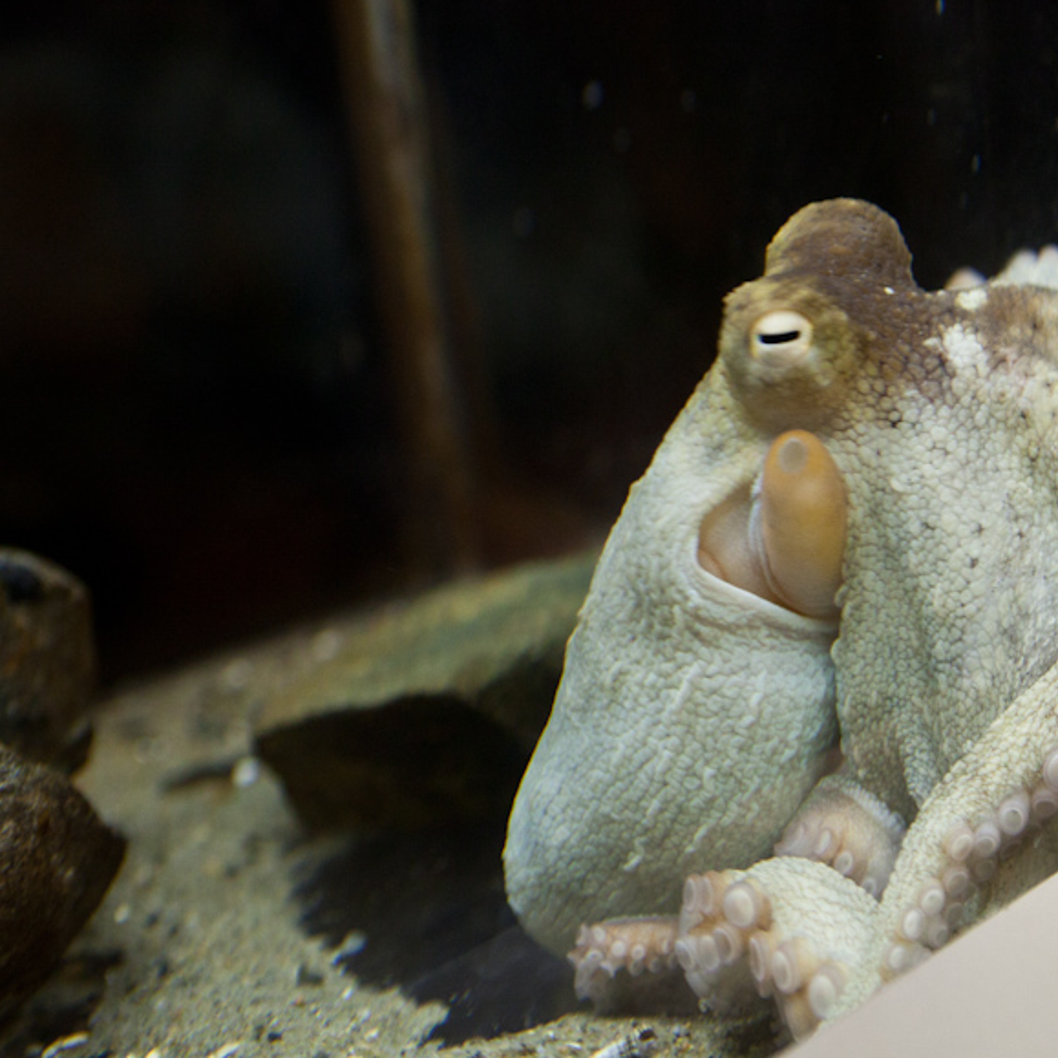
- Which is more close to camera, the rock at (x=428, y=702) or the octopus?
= octopus
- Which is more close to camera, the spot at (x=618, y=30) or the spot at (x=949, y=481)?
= spot at (x=949, y=481)
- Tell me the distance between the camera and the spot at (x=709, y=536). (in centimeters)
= 41.6
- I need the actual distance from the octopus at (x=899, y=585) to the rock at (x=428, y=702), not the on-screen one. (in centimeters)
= 22.9
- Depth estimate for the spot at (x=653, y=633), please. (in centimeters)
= 41.7
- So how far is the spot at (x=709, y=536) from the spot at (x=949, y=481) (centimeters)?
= 6.3
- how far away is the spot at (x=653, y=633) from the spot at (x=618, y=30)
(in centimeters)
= 18.6
